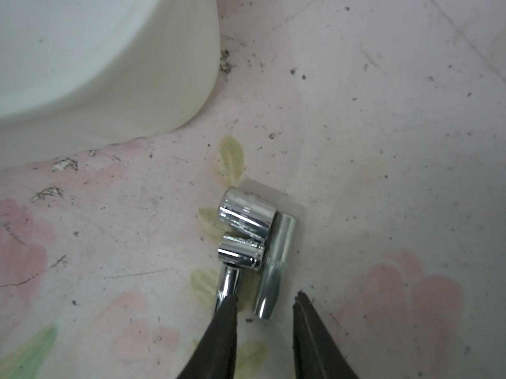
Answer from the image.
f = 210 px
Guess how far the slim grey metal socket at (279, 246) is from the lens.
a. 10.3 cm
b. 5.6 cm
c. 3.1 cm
a. 10.3 cm
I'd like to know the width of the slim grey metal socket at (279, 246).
1.1 cm
